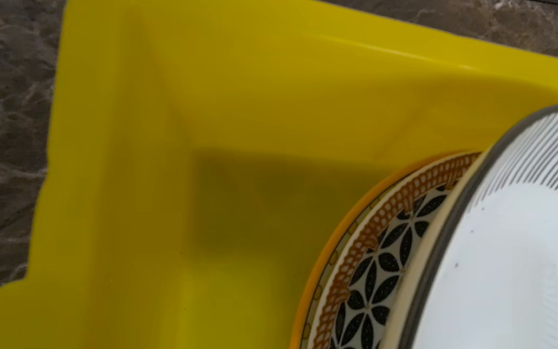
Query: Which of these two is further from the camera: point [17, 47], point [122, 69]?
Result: point [17, 47]
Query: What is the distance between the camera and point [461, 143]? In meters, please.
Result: 0.167 m
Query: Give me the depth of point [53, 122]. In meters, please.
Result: 0.100 m
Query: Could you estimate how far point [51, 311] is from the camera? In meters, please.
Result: 0.090 m
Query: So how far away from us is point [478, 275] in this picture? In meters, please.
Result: 0.117 m
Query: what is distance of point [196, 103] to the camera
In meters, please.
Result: 0.156 m
